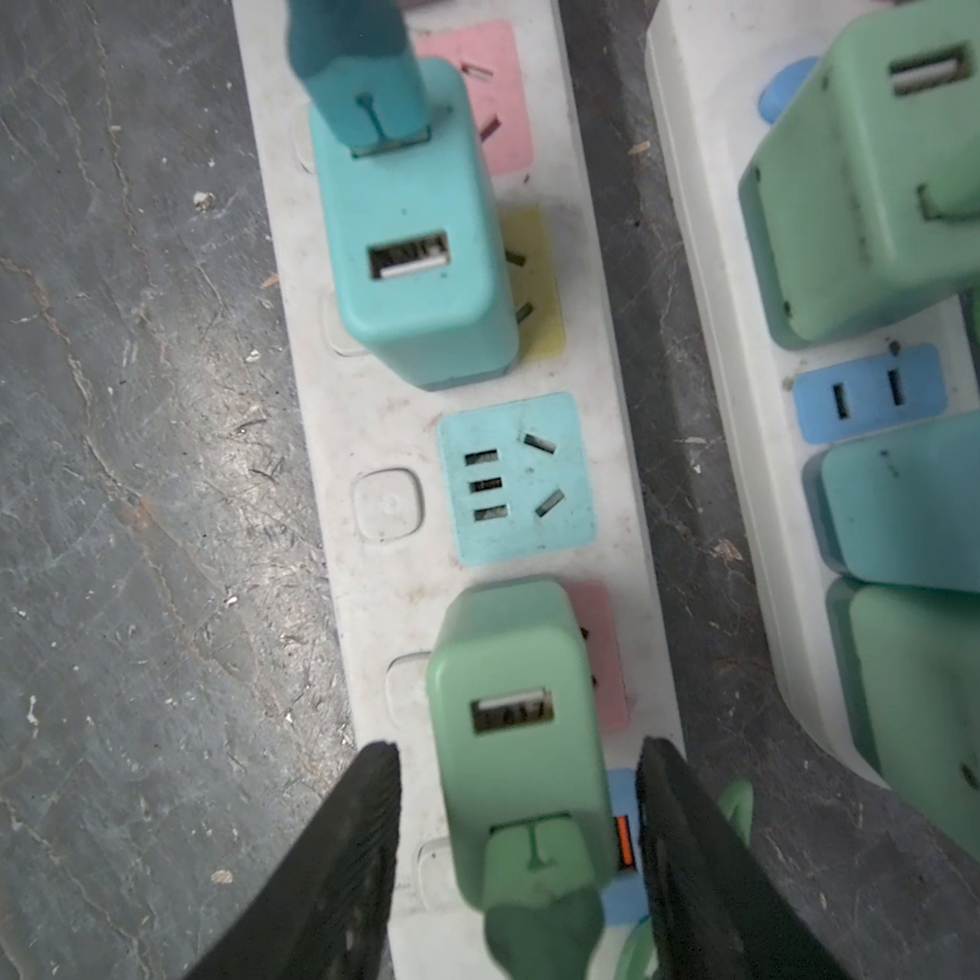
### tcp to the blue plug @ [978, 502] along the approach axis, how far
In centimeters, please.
roughly 1.1 cm

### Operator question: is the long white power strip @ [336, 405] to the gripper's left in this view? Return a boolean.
true

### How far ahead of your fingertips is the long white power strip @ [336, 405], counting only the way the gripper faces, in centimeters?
roughly 6.4 cm

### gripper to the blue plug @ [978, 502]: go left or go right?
right

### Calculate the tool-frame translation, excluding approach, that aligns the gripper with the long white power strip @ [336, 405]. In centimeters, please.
left: 4.6 cm, up: 4.2 cm

